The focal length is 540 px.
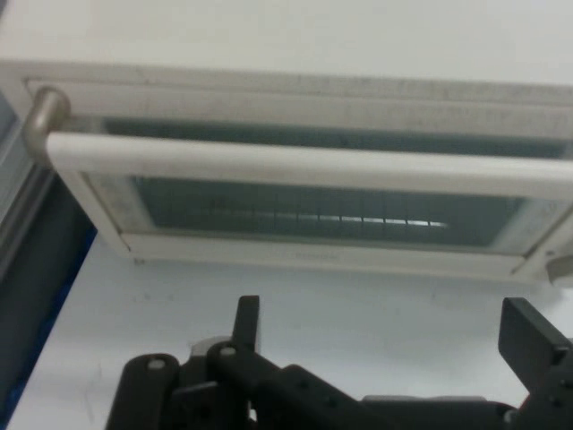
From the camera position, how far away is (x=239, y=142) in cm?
37.8

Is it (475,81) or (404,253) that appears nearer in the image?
(475,81)

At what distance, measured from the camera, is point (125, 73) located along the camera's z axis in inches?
13.14

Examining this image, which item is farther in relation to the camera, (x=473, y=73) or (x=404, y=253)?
(x=404, y=253)

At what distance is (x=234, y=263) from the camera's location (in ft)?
1.955

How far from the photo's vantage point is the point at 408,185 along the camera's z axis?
13.12 inches

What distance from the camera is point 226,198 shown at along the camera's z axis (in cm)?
59.7

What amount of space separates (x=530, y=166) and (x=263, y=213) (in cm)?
31.6

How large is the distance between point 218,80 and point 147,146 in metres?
0.060

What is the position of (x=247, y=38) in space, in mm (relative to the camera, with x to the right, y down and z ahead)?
(-24, -109, 337)

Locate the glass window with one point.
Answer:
[313,210]

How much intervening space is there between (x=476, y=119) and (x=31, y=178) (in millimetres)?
496

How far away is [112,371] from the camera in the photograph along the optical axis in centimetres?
54.6

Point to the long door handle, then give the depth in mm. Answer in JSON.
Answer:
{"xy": [304, 161], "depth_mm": 324}

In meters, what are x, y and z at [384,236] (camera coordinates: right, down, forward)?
(0.101, 0.024, 0.563)

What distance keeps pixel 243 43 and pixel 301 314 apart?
1.044ft

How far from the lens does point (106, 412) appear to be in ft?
1.736

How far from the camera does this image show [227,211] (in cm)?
58.8
